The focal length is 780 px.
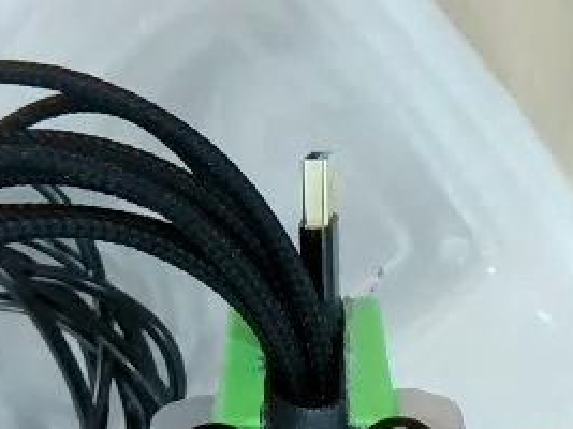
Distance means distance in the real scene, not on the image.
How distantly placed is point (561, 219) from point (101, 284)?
15.6 cm

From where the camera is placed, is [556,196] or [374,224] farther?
[374,224]

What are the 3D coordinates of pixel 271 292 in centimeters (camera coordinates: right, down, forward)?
(-0.3, 1.4, 13.4)

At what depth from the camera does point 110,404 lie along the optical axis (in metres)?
0.261

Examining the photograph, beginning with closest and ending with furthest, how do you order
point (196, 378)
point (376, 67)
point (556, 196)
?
point (556, 196) → point (376, 67) → point (196, 378)

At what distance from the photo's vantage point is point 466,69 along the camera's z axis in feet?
0.450

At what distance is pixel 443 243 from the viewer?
26.1cm

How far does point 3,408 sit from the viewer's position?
0.299m

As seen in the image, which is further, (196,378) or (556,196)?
(196,378)

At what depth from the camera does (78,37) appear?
0.253 metres

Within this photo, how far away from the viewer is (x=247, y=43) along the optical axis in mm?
249

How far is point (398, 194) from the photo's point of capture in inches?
10.10

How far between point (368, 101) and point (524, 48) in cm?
5.5

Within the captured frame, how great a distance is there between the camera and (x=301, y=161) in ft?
0.851

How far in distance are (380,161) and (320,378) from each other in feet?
0.413

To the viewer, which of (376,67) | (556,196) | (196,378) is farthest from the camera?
(196,378)

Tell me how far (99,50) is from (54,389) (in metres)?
0.132

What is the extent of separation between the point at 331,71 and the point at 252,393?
0.475 feet

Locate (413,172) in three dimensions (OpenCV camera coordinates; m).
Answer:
(0.042, -0.014, 0.253)

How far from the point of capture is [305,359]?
139 mm

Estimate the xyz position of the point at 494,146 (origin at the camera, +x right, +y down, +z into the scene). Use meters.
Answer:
(0.038, -0.012, 0.138)
